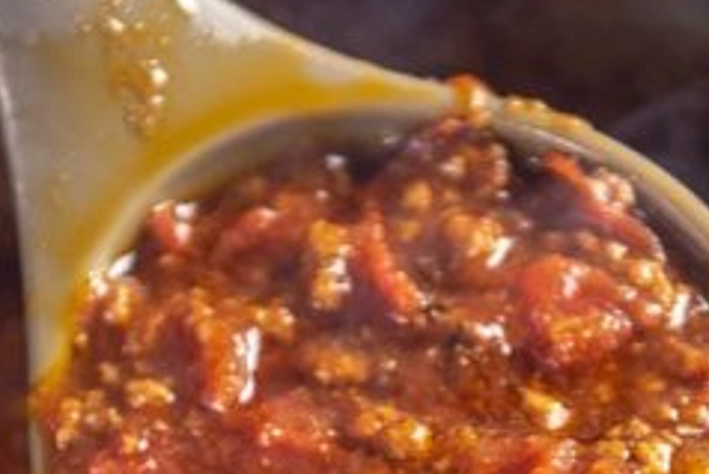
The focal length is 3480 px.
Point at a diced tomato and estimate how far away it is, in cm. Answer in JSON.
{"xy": [570, 314], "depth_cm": 38.9}
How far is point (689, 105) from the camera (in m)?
0.470
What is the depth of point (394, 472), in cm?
37.8
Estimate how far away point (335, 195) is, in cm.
41.4
